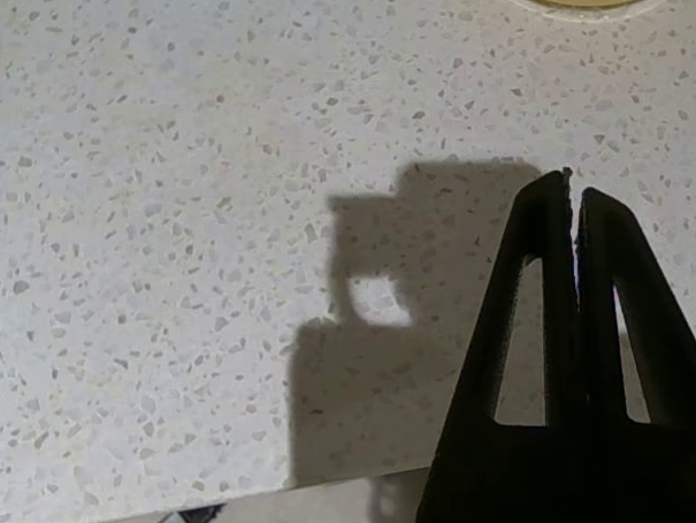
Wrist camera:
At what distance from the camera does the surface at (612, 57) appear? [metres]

0.26 m

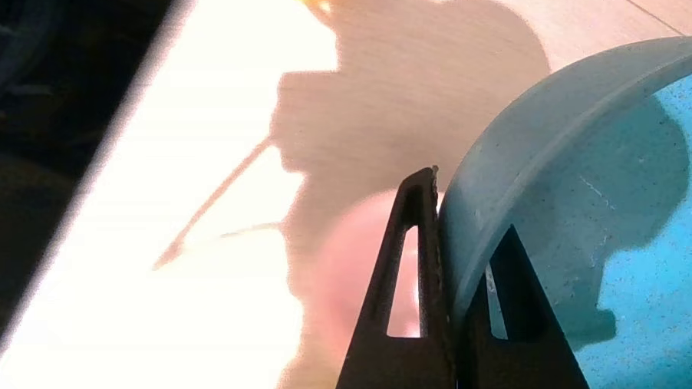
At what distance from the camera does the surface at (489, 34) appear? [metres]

0.37 m

